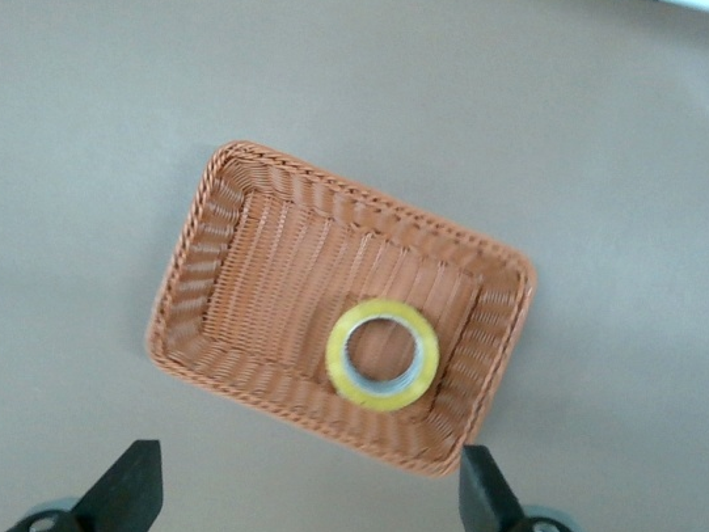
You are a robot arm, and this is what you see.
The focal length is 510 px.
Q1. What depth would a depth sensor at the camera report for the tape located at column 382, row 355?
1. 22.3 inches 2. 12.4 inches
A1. 1

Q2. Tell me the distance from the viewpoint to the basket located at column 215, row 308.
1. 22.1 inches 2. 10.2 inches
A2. 1

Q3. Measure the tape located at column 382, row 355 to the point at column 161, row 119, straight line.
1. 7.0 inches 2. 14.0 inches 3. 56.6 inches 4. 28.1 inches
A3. 2

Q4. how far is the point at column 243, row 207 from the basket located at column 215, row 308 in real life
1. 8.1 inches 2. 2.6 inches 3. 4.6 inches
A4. 3

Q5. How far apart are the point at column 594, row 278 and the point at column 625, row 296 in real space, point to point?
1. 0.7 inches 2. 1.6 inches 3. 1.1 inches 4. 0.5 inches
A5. 2

